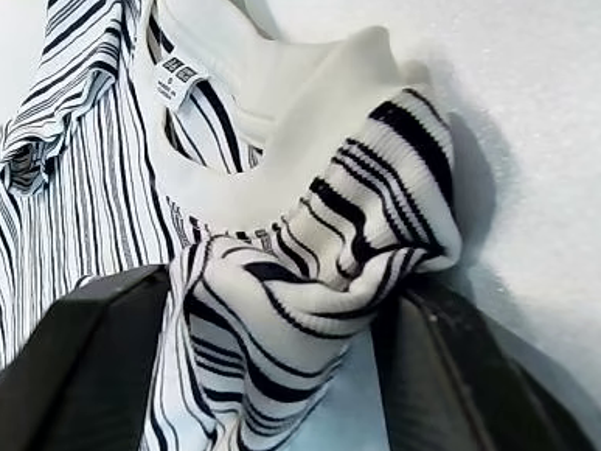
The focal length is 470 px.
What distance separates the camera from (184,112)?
6.05 inches

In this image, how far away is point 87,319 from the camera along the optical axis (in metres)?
0.069

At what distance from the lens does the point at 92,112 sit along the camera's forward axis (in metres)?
0.233

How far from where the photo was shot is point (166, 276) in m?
0.092

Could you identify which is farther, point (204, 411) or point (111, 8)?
point (111, 8)

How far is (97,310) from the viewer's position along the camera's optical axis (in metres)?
0.070

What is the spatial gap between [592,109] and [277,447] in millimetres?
83

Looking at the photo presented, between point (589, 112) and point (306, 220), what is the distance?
0.049 meters

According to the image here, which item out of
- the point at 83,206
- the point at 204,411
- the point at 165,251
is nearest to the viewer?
the point at 204,411

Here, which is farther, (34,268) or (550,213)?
(34,268)

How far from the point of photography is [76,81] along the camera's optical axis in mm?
256

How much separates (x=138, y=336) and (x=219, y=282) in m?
0.017

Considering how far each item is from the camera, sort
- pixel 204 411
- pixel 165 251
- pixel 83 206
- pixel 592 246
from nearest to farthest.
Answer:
pixel 592 246 → pixel 204 411 → pixel 165 251 → pixel 83 206

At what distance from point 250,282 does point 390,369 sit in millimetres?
28

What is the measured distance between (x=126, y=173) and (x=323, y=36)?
3.99 inches

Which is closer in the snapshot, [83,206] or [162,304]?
[162,304]

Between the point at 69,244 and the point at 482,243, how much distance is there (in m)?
0.206

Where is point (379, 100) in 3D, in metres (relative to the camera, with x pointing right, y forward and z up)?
(0.014, 0.086, 0.022)

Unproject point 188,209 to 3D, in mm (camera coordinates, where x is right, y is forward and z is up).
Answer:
(-36, 148, 5)

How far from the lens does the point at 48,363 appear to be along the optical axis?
2.43 inches

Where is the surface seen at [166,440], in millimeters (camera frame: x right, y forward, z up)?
(-34, 115, -55)

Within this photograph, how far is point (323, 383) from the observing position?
8.9 centimetres

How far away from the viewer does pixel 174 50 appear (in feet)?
0.519
